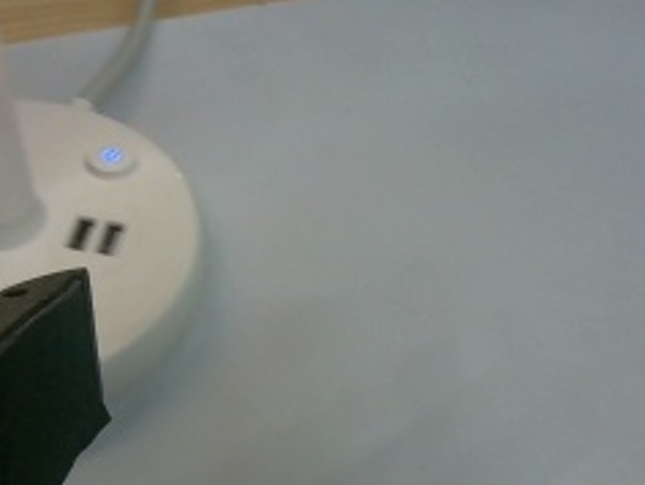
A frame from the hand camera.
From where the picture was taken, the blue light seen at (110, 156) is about 200 mm away.
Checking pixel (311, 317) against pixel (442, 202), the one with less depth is pixel (311, 317).
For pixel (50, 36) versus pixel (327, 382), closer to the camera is pixel (327, 382).
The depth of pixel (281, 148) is 268 mm.
